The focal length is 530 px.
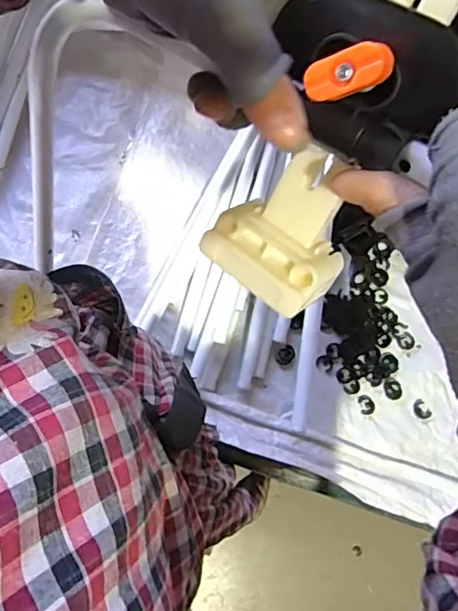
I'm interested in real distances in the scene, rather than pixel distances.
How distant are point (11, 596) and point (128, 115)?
2.075 ft

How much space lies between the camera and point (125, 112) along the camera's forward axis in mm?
681

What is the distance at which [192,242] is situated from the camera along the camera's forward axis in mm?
634

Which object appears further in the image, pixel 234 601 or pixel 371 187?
pixel 234 601

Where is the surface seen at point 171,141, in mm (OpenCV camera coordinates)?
(-78, -217, 679)

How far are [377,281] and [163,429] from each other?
38.3 cm

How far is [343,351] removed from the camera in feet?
2.11

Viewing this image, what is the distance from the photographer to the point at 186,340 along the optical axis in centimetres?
61.4

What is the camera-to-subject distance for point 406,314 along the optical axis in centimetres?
66.8

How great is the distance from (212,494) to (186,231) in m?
0.32

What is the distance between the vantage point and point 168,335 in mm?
625

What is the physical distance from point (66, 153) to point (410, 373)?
0.51 metres

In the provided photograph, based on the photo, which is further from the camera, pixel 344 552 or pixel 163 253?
pixel 344 552

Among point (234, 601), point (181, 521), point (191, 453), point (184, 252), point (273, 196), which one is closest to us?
point (273, 196)

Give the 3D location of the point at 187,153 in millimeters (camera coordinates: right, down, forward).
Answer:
(-56, -201, 679)

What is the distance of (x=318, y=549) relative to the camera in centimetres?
129.9

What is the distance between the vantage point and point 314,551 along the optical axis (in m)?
1.30

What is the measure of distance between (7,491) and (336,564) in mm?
1292

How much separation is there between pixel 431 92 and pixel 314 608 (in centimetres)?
131.3

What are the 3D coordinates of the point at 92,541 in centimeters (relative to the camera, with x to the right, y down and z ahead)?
(-4.6, 7.9, 17.8)

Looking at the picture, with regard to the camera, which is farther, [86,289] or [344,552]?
[344,552]

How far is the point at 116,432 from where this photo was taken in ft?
0.70

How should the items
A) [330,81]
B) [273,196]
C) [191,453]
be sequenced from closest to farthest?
[330,81], [273,196], [191,453]
